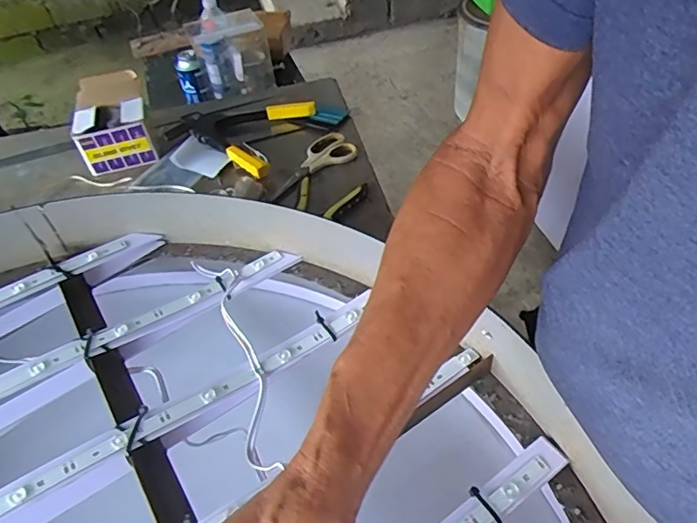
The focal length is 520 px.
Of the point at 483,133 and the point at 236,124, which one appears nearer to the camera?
the point at 483,133

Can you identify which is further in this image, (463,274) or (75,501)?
(75,501)

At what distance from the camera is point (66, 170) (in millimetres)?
871

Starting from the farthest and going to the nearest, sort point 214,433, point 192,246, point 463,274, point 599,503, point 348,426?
point 192,246, point 214,433, point 599,503, point 463,274, point 348,426

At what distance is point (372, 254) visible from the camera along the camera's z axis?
0.522m

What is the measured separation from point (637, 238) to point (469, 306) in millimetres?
112

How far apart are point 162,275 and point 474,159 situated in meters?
0.477

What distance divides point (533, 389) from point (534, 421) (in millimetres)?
36

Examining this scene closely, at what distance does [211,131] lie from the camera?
0.907 meters

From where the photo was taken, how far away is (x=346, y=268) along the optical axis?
1.819 feet

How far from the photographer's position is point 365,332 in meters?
0.303

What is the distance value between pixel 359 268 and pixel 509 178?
0.770 ft

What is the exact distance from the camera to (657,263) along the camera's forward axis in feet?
0.778

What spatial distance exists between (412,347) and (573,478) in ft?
0.667

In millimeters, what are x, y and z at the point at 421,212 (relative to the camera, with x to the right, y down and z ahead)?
(47, -31, 335)

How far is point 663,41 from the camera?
20.9cm

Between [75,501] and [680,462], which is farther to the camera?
[75,501]

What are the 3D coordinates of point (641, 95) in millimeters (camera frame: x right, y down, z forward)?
(132, -75, 234)

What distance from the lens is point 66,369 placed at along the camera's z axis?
48.7 centimetres

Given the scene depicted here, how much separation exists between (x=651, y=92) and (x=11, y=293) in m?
0.589

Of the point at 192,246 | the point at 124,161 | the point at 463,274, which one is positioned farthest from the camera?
the point at 124,161

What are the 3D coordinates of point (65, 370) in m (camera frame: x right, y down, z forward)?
(-0.266, 0.102, 0.486)

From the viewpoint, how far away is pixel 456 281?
1.054 feet
